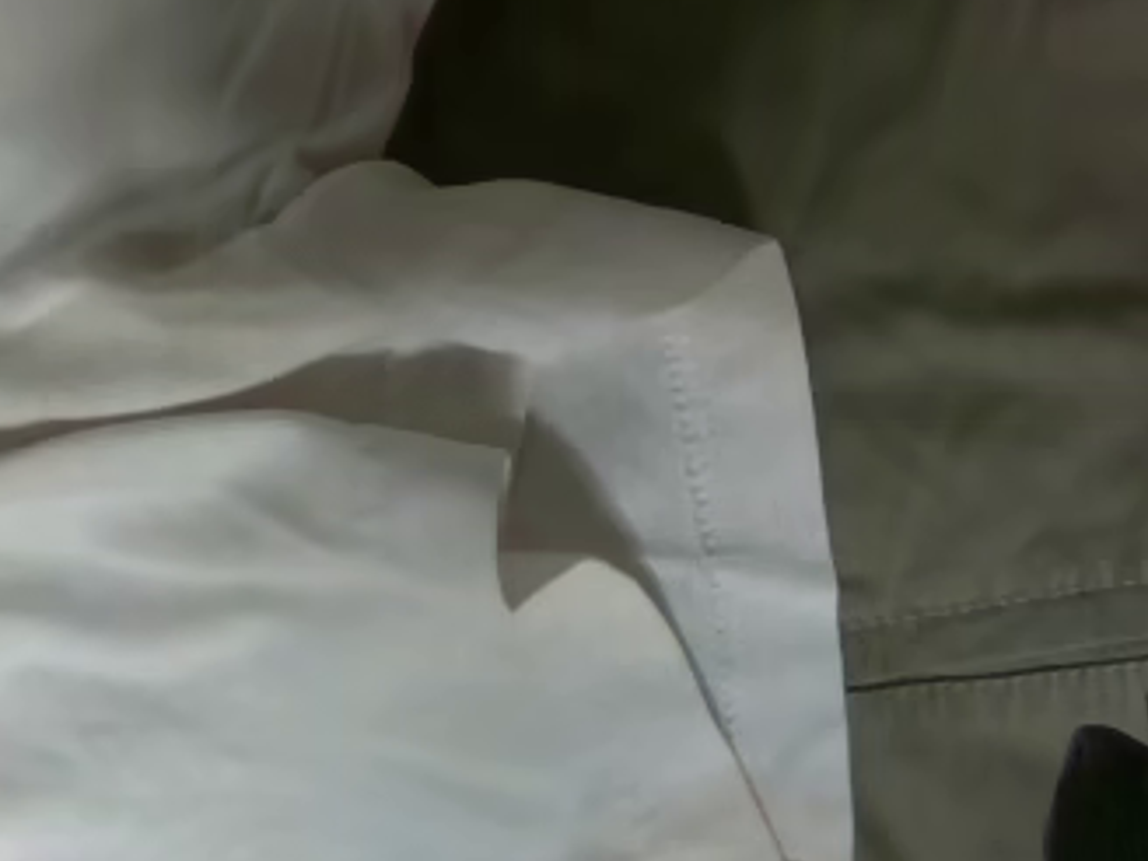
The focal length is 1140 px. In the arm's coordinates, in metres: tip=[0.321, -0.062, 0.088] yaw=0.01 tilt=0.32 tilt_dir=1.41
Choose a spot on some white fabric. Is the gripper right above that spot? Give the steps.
White fabric: at (292, 523)
Spot straight below the gripper: (456, 557)
Offset right in the picture ~ -0.026 m
Offset up in the picture ~ 0.006 m
Picture right, in the arm's axes = (cos(yaw), sin(yaw)) = (cos(0.01), sin(0.01)) = (1.000, 0.010)
Picture up, in the arm's axes = (-sin(yaw), cos(yaw)) = (-0.010, 1.000)
Move = offset right * picture right + offset up * picture up = -0.026 * (1.000, 0.010) + 0.006 * (-0.010, 1.000) = (-0.026, 0.006) m
Target = tip + move = (0.321, -0.062) + (-0.026, 0.006) = (0.295, -0.056) m
Length of the move = sqrt((-0.026)**2 + 0.006**2) = 0.027 m
Lined up (within 0.02 m)? 0.027 >= 0.02, so no
